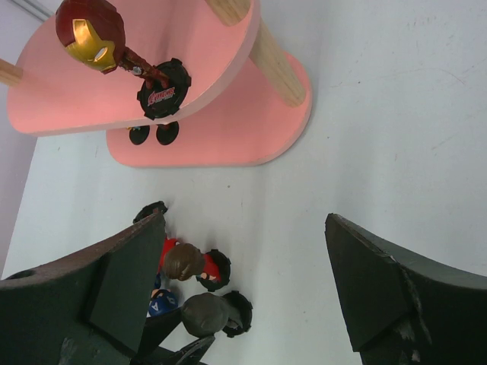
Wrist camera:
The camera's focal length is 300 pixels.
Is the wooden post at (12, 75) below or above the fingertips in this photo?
The wooden post at (12, 75) appears above the fingertips in the photo.
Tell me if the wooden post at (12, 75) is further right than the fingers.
no
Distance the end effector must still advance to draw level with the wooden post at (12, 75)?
29.3 cm in the pointing direction.
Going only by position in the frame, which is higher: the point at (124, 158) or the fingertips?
In the frame, the point at (124, 158) appears higher than the fingertips.
